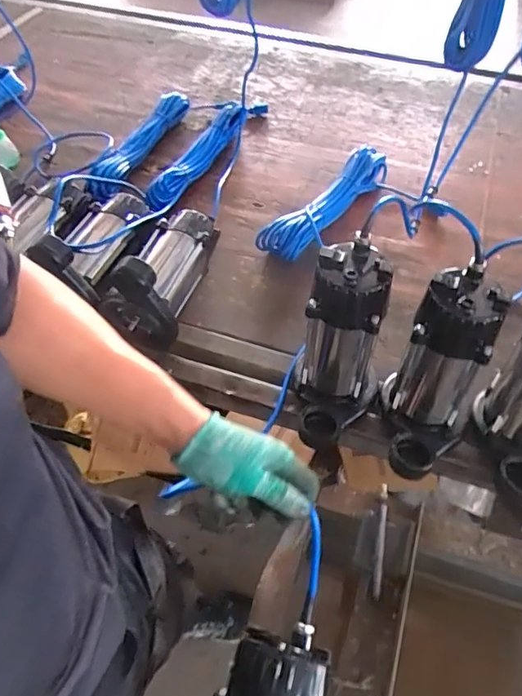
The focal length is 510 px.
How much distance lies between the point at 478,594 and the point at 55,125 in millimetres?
1184

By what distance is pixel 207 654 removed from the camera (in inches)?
46.33

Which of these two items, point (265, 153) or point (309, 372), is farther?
point (265, 153)

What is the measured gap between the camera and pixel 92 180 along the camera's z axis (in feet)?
3.048

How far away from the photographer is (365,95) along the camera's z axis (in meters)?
1.188

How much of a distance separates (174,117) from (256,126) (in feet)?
0.601

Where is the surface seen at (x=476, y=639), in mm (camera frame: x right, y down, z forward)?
(289, 390, 693)

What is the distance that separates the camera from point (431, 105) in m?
1.169

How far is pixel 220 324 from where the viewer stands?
0.822 m

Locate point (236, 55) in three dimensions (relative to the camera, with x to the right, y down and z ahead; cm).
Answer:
(-6.3, -75.3, 130.2)

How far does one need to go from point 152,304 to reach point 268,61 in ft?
2.865

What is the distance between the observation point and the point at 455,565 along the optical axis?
0.622 meters

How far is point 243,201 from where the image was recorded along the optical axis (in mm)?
994

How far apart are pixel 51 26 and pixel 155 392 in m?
1.379

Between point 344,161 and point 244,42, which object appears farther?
point 244,42

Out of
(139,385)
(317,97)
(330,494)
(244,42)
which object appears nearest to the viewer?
(139,385)

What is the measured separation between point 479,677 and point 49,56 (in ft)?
5.168

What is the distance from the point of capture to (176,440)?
0.466 m

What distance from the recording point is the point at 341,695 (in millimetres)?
524

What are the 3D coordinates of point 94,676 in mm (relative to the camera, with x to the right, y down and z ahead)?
(-111, 220, 353)

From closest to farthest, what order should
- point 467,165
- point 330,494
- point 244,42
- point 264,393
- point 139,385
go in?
point 139,385 → point 330,494 → point 264,393 → point 467,165 → point 244,42

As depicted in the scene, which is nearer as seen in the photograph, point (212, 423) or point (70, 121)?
point (212, 423)

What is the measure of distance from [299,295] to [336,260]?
28.5 cm
